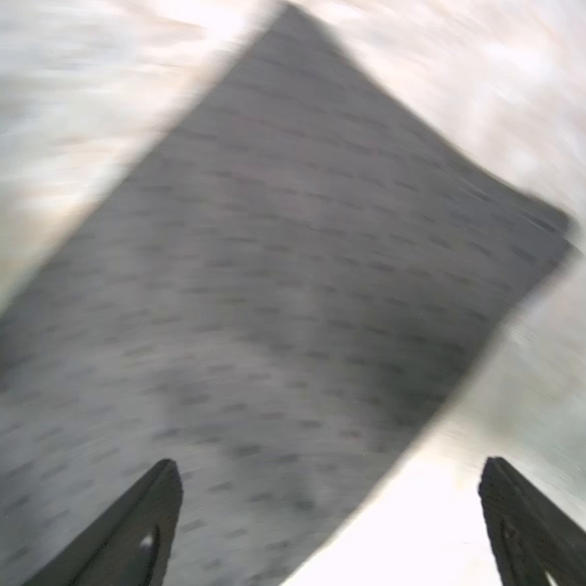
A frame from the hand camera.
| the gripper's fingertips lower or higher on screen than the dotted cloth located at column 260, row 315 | lower |
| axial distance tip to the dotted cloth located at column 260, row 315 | 12.5 centimetres |
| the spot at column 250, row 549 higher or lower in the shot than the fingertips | lower |
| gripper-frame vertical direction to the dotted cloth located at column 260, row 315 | down |
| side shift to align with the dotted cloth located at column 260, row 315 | 3.9 centimetres to the left |
